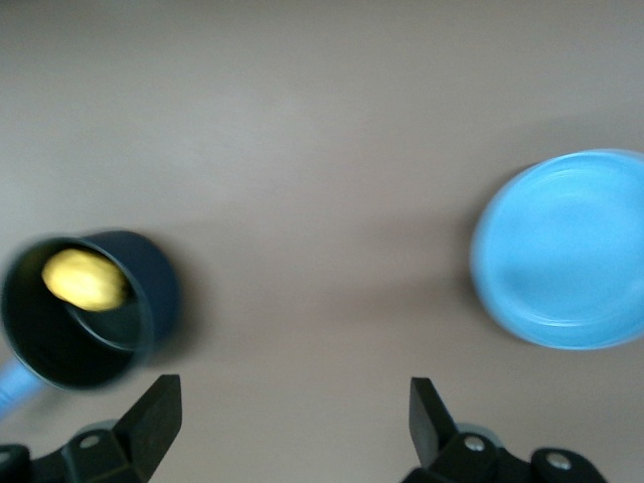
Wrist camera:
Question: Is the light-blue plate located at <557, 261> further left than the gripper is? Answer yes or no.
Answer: no

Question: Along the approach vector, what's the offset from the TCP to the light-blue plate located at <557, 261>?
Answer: Roughly 9.5 in ahead of the tips.

